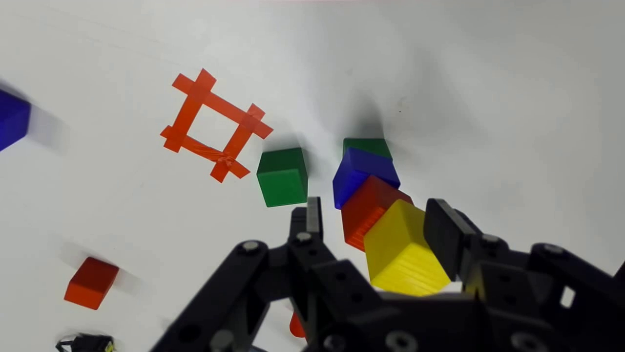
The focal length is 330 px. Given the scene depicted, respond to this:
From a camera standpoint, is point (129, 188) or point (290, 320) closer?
point (129, 188)

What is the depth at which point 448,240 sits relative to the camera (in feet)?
0.48

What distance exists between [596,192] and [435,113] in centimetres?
25.4

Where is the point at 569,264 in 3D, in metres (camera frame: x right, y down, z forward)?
(0.087, 0.030, 0.112)

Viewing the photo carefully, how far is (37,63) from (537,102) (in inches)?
21.52

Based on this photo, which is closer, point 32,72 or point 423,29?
point 423,29

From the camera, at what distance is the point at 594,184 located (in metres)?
0.43

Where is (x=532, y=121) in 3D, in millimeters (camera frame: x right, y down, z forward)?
(258, -63, 384)

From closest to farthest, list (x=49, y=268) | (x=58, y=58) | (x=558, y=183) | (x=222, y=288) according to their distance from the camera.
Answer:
(x=222, y=288)
(x=58, y=58)
(x=558, y=183)
(x=49, y=268)

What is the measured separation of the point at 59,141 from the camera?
1.344ft

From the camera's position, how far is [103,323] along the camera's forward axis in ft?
2.02

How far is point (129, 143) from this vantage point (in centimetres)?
41.0

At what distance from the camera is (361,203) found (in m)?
0.30

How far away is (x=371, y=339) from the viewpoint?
0.232ft

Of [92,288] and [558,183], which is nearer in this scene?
[558,183]

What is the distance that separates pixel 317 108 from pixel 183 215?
0.25 meters

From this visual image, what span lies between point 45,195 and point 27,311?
0.978 feet

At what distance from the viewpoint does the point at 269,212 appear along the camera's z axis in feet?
1.53

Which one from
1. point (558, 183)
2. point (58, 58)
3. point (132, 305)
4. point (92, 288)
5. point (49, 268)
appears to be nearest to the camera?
point (58, 58)

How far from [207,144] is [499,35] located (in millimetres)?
339

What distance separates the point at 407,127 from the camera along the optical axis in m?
0.39

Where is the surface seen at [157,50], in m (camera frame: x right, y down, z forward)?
(-0.156, -0.130, 0.349)

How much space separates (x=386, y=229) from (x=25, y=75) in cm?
41.3
